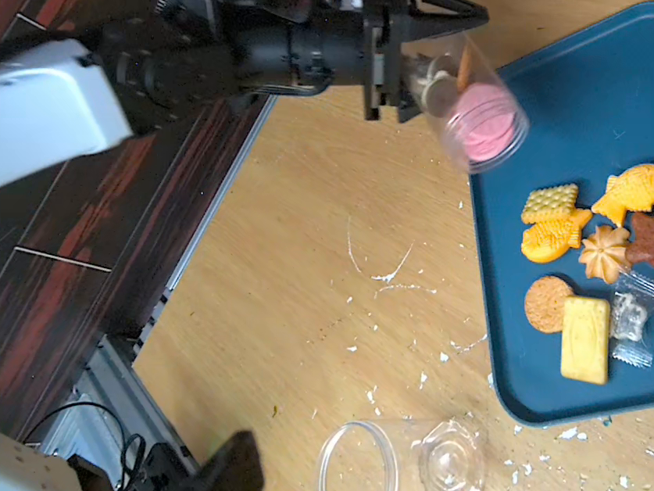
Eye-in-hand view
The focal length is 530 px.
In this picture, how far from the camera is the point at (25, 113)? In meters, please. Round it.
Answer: approx. 0.35 meters
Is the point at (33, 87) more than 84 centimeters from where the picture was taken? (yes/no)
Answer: no
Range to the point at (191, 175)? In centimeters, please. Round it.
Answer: approx. 82 centimeters
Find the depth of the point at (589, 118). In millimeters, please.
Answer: approx. 415 millimeters
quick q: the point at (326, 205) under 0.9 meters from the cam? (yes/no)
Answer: yes
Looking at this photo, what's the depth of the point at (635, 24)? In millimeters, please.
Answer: approx. 403 millimeters
